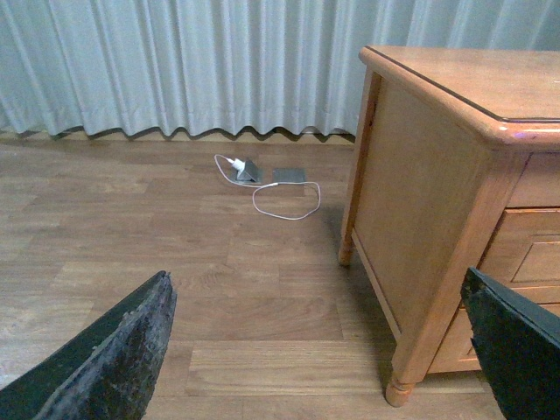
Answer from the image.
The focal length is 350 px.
axial distance tip to the drawer near (537,188) ... 236 millimetres.
side offset the drawer near (537,188) ... Right 250 millimetres.
